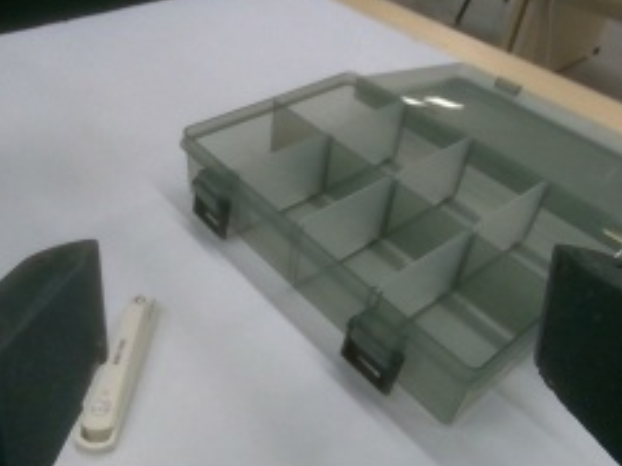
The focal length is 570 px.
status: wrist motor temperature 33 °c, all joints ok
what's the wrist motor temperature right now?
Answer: the wrist motor is at 33 °c.
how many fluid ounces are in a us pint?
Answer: 16 fluid ounces
Distance to the spot at (519, 110) exceeds distance to the box at pixel (396, 219) by how much in centimeters? Round it.
Answer: 13
Along the viewing direction, how far away is the spot at (144, 199) in centimeters? Round it.
Answer: 32
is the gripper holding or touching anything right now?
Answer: no, it looks empty
Please tell me the depth of the spot at (274, 29) as seen from the camera. Use centimeters. Round it.
Answer: 51
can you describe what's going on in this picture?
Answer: an open, see-through grayish-green plastic box with divided compartments sits on a white surface, and its compartments look empty. a slim off-white nail clipper lies to the left of it. dark gripper fingers show at both sides of the view.
What's the depth of the clipper at pixel (115, 376) in this frame in centimeters? Round it.
Answer: 22
